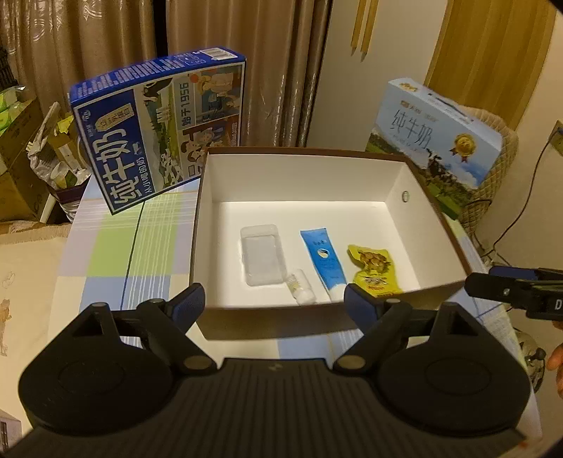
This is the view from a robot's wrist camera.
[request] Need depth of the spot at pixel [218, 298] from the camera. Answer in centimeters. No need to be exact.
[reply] 34 centimeters
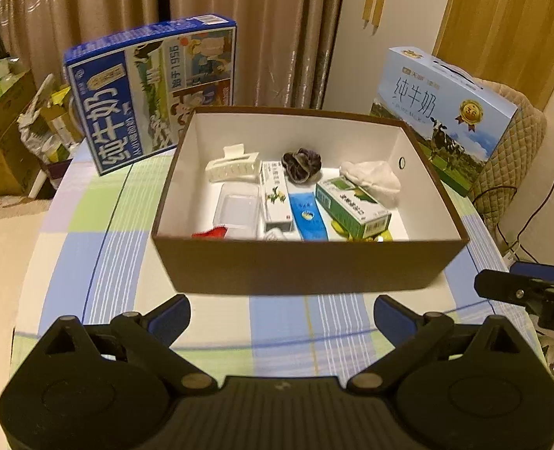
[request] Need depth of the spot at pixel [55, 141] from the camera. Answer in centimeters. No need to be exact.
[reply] 77 centimeters
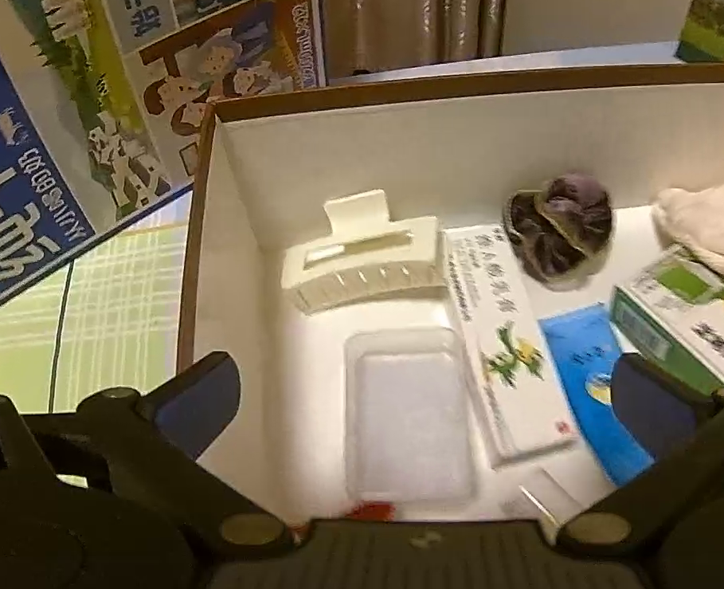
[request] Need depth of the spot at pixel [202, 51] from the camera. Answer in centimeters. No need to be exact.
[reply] 31 centimeters
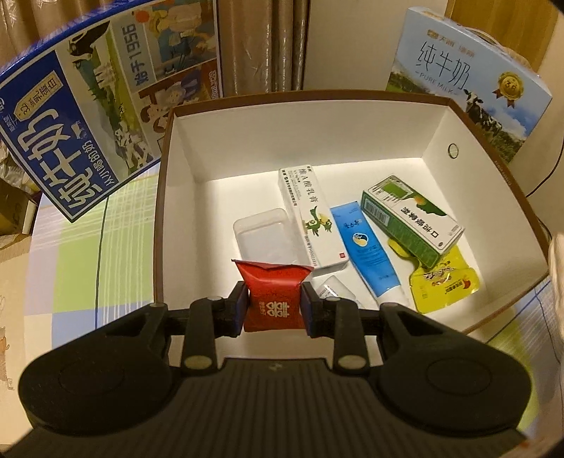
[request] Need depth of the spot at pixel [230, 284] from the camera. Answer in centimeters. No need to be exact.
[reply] 26 centimeters
